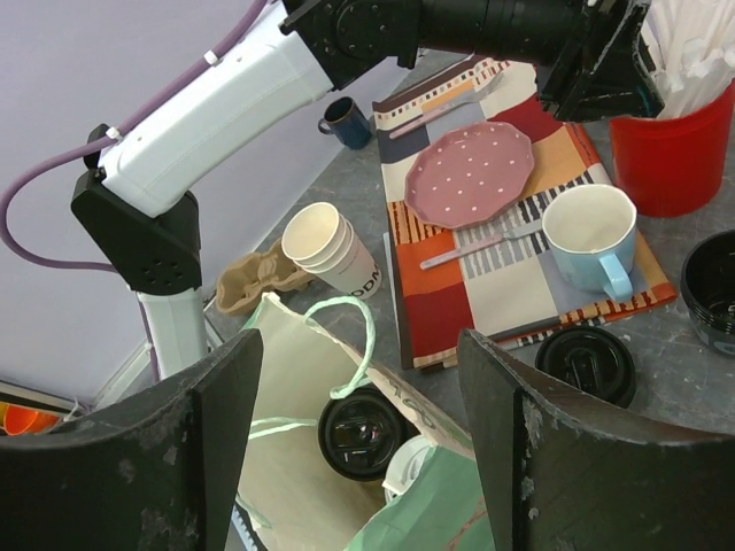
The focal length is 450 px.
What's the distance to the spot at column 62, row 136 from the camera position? Roughly 66.2 centimetres.
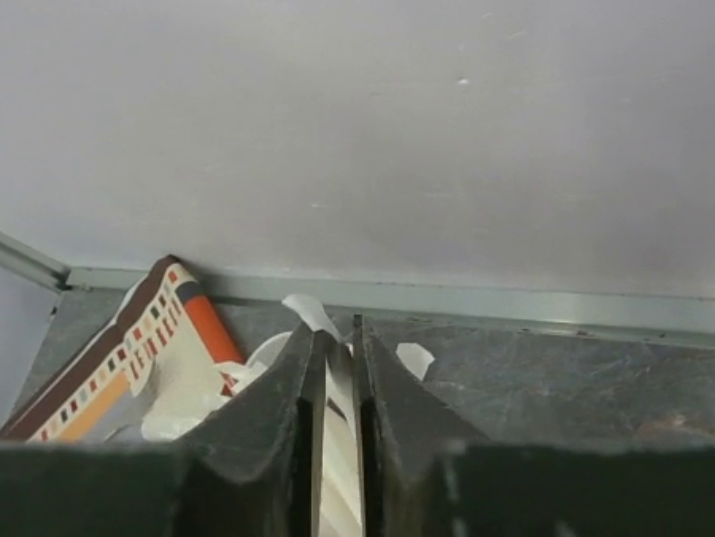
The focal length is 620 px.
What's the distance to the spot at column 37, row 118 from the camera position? Roughly 39.9 centimetres.
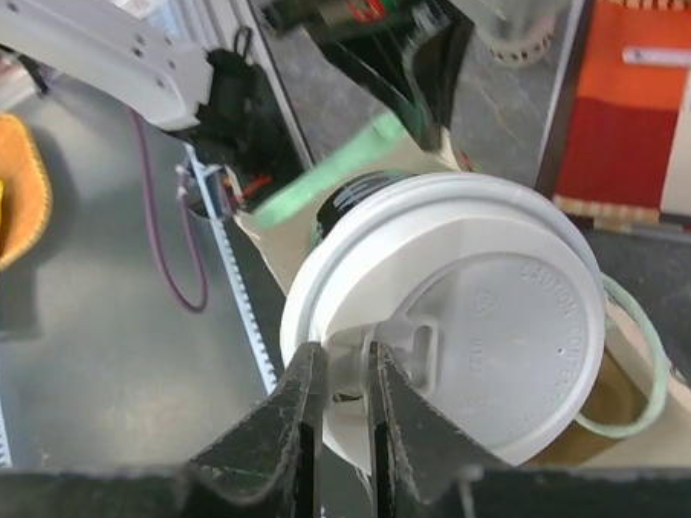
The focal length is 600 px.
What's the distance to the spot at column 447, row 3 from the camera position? Roughly 20.4 centimetres.
